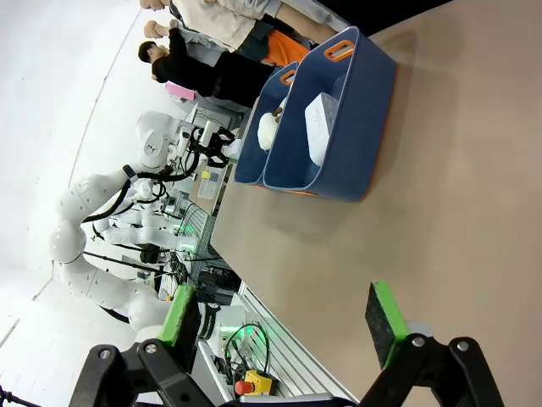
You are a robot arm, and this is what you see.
The clock located at (321, 127) — depth? Use inches. Answer in JSON.
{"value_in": 18}
How far does the basket located at (360, 119) lie from the point of view of this shot? Use inches. Answer in JSON.
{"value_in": 16}
How much further from the lens than the spot at pixel (394, 186) is the spot at pixel (265, 259)? Use inches. Answer in JSON.
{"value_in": 11}
Where along the depth axis is the spot at pixel (113, 125), counting from the camera? Use inches. Answer in JSON.
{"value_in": 189}
What distance is the spot at pixel (279, 275) from the camera at? Use inches. Answer in JSON.
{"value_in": 24}
Give me the depth of the spot at pixel (475, 186). Use inches. Answer in JSON.
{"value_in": 11}
What's the z-distance of the spot at pixel (417, 42) from the camera? Use inches. Answer in JSON.
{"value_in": 16}
Is the gap between the camera and the spot at pixel (400, 204) smaller than 8 inches? Answer in JSON.
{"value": false}
